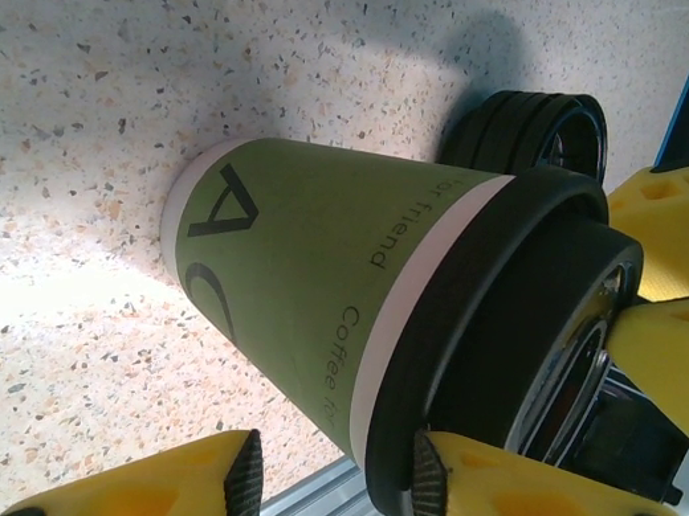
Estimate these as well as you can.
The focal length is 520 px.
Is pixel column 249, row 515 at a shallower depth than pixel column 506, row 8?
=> yes
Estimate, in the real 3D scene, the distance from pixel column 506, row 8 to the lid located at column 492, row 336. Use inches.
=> 9.0
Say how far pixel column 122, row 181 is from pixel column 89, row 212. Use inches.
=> 0.5
